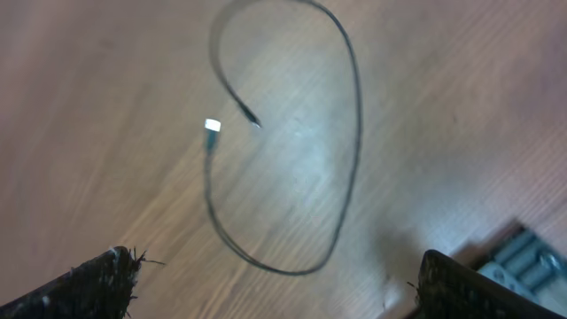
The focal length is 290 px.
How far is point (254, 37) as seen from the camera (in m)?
0.381

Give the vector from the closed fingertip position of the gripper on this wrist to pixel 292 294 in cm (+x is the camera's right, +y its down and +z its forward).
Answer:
(1.7, 15.7, 30.8)

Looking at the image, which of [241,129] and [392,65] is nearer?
[392,65]

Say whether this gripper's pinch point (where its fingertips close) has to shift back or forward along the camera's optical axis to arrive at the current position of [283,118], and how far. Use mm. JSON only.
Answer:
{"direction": "forward", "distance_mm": 288}

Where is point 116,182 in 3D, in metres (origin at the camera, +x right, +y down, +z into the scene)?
(-0.260, 0.038, 0.453)

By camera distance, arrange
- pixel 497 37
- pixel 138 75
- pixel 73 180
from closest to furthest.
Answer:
1. pixel 497 37
2. pixel 138 75
3. pixel 73 180

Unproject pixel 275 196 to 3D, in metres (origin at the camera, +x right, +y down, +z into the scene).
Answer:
(-0.007, 0.052, 0.395)

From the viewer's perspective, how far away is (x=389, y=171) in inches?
14.13

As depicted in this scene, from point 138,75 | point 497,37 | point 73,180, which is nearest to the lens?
point 497,37

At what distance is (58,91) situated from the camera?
1.522 feet

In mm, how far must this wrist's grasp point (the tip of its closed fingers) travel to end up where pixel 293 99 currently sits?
304

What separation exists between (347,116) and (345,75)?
2.00 inches

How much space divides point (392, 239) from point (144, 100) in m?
0.399

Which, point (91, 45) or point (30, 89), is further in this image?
point (30, 89)

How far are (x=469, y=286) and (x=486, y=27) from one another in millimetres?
358

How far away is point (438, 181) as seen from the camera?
1.138 feet

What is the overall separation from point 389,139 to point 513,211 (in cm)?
16.3

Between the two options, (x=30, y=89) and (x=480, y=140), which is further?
(x=30, y=89)

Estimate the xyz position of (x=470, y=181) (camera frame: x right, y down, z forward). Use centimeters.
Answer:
(22.6, 2.8, 33.9)

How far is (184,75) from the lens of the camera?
0.409 m

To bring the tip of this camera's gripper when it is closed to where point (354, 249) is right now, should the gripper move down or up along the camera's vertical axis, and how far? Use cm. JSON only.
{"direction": "down", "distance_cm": 8.5}

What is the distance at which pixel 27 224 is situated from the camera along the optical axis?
50.4 cm

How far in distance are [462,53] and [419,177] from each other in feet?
0.497

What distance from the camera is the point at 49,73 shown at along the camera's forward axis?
0.465 metres

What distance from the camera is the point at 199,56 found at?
1.318 feet

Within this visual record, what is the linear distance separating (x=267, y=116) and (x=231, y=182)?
0.351 ft

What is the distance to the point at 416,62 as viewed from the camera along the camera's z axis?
0.340m
